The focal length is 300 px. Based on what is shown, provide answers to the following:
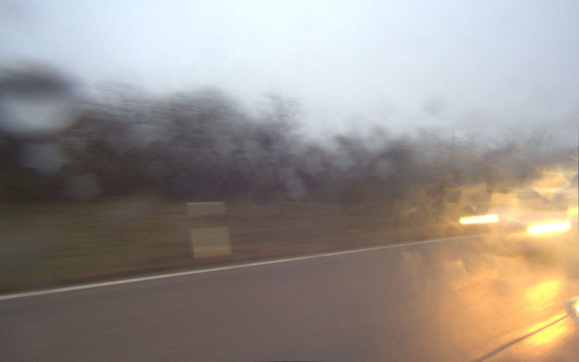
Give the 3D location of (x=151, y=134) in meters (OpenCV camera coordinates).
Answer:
(-4.58, -1.54, 9.69)

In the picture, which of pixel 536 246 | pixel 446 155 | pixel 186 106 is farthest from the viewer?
pixel 446 155

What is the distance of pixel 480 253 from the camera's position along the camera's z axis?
651cm

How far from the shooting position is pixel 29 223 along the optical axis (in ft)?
21.6

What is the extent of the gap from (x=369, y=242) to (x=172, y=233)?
4.98 metres

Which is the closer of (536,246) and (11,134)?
(536,246)

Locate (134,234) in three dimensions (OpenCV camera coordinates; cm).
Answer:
(-373, 117, 702)

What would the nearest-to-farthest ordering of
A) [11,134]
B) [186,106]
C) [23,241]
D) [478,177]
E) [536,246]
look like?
[23,241] < [536,246] < [11,134] < [186,106] < [478,177]

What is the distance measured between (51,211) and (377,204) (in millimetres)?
10821

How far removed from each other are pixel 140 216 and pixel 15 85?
5.10 meters

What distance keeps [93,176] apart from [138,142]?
1633mm

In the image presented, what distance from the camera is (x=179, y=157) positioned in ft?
31.4

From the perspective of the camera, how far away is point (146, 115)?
9407 mm

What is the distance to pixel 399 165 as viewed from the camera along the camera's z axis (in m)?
14.9

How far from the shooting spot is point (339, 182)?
1251 cm

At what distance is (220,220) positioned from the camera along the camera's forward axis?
8581mm

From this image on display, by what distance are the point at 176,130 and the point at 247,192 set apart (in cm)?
318

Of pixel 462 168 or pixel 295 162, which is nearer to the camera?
pixel 295 162

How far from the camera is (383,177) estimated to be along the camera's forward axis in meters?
14.6

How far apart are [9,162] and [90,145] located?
5.89 ft

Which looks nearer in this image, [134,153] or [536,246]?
[536,246]

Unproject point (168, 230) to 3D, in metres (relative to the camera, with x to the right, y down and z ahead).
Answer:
(-3.15, 1.16, 7.60)

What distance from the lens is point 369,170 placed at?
47.1 feet
